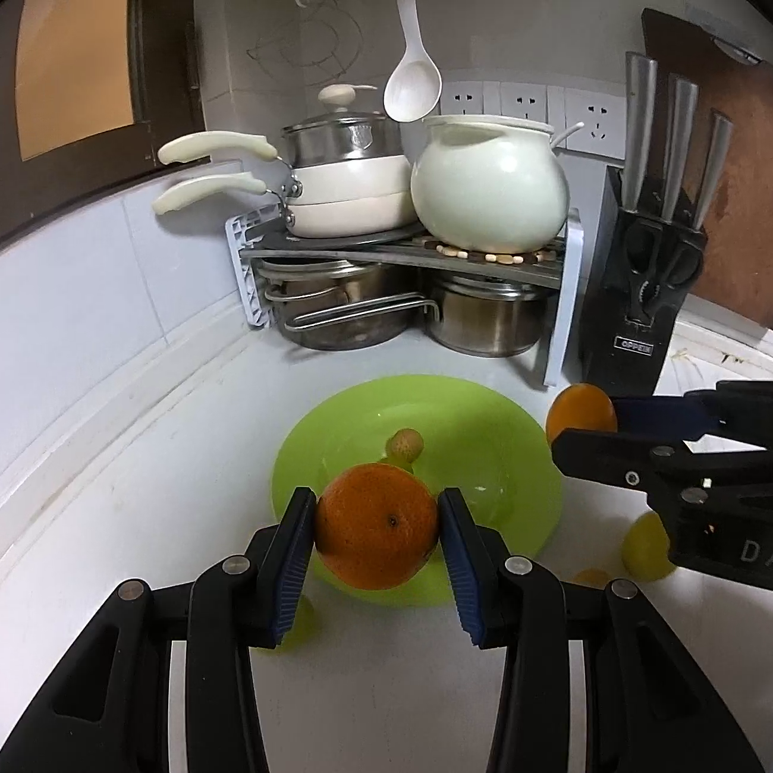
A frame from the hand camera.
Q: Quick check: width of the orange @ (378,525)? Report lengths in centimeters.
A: Best guess: 3.7 centimeters.
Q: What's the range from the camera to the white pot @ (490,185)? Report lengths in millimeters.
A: 246 millimeters.
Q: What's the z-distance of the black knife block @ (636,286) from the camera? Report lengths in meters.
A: Its depth is about 0.248 meters.
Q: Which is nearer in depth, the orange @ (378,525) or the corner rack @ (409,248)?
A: The orange, it seems.
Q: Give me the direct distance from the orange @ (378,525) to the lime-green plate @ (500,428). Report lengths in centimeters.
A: They're about 22.5 centimeters apart.
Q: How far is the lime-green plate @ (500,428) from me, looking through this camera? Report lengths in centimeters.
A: Depth: 29.7 centimeters.
